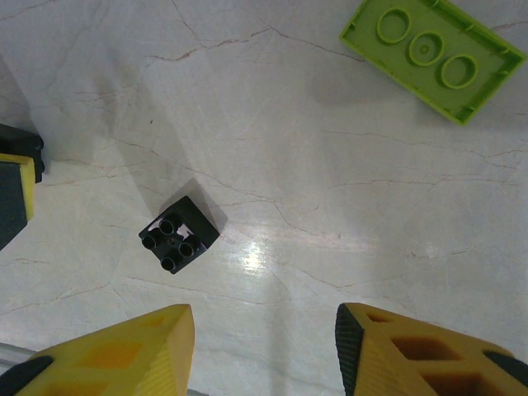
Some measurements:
For the loose black lego at x=181, y=234, the stationary target, which direction must the lime-green lego at x=433, y=54 be moved horizontally in the image?
Answer: left
When the lime-green lego at x=433, y=54 is moved to the loose black lego at x=181, y=234, is the motion up or down in the image?
Answer: down
